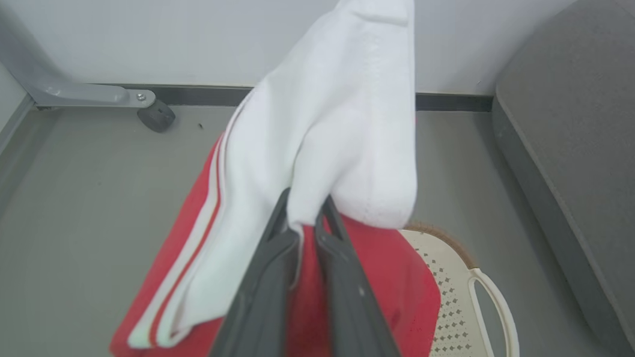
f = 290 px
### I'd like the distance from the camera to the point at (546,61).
Somewhere near 0.50 m.

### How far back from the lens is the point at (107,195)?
Its depth is about 0.49 m.

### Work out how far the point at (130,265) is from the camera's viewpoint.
The point at (130,265) sits about 0.43 m away.

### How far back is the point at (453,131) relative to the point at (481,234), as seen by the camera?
The point at (453,131) sits 0.13 m further back.

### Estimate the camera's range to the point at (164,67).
Estimated at 0.55 m.

